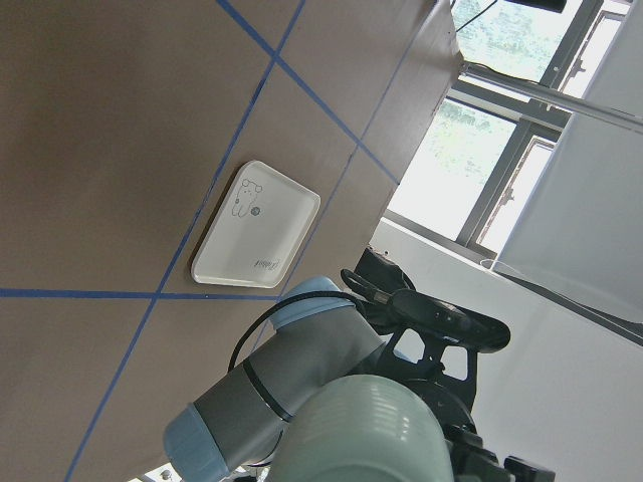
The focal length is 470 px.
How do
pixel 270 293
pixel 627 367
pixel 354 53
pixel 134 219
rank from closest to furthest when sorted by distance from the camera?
pixel 134 219, pixel 354 53, pixel 270 293, pixel 627 367

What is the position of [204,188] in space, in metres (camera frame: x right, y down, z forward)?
(-0.172, -0.081, 0.686)

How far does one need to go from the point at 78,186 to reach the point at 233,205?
0.899 ft

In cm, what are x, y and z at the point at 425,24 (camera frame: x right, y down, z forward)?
(22.9, -48.2, 102.7)

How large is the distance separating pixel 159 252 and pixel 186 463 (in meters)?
0.326

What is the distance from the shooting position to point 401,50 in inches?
39.07

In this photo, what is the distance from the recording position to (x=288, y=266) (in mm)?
1035

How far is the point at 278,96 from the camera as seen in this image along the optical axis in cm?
72.6

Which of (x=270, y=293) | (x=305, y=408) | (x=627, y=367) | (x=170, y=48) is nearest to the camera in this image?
(x=305, y=408)

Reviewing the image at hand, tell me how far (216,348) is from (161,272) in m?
0.303

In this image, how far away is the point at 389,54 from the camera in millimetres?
956

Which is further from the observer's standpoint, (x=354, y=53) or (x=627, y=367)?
(x=627, y=367)

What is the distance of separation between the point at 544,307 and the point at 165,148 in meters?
2.082

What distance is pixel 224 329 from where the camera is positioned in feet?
3.061

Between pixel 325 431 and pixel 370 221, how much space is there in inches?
43.28

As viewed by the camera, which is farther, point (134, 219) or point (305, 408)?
point (134, 219)

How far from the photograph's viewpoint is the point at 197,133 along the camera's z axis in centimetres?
62.3

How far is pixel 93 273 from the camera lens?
59.1 cm

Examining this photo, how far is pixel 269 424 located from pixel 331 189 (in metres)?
0.661

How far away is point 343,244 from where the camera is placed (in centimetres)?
124.7

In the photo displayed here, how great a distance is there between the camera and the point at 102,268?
0.600 metres

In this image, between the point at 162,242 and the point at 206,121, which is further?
the point at 162,242

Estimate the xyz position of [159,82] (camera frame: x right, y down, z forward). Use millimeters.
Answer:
(-187, -184, 537)
